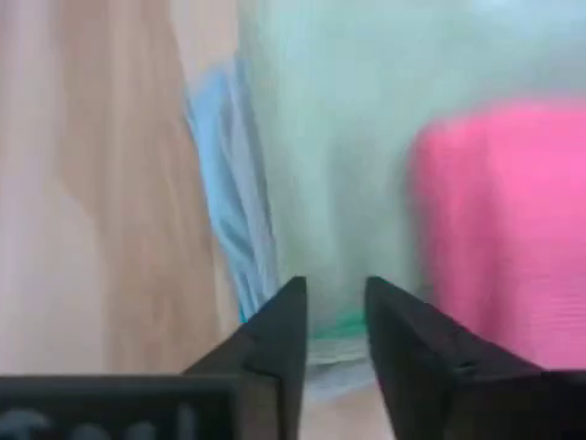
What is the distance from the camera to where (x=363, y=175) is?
141 mm

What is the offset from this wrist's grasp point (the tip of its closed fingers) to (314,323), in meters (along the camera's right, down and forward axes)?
(-0.005, 0.017, 0.028)

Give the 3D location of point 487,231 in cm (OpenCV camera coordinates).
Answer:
(5.8, 0.3, 11.7)

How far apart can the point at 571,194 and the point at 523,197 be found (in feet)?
0.049

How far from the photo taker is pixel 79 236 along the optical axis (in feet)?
0.567

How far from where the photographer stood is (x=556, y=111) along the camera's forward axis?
0.133m

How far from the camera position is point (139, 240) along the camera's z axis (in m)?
0.176

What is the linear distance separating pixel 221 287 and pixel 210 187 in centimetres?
4.7

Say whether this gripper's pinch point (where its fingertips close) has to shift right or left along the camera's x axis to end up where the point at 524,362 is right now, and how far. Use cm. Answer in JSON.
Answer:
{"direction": "right", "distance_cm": 2.4}

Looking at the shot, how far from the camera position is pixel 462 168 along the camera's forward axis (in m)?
0.123

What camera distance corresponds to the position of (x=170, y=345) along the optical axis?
16.5 cm

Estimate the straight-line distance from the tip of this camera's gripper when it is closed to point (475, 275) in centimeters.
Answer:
4.3

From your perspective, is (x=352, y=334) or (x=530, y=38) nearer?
(x=352, y=334)

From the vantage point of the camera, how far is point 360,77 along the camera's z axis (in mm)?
148

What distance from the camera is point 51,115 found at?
187 millimetres

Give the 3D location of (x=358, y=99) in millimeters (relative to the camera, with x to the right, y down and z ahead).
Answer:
(24, -44, 146)

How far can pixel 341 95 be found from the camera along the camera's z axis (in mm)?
145

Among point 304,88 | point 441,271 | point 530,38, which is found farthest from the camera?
point 530,38

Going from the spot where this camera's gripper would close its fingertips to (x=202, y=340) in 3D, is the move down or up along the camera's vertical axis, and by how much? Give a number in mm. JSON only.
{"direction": "down", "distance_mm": 32}

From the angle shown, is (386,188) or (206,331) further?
(206,331)

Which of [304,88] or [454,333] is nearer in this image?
[454,333]

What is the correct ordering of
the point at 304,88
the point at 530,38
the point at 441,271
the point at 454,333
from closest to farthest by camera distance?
the point at 454,333
the point at 441,271
the point at 304,88
the point at 530,38

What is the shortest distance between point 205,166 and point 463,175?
11.7cm

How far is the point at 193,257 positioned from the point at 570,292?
140mm

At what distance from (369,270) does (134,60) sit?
160mm

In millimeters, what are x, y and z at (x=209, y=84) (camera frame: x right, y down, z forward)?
(-43, -69, 204)

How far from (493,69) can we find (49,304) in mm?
206
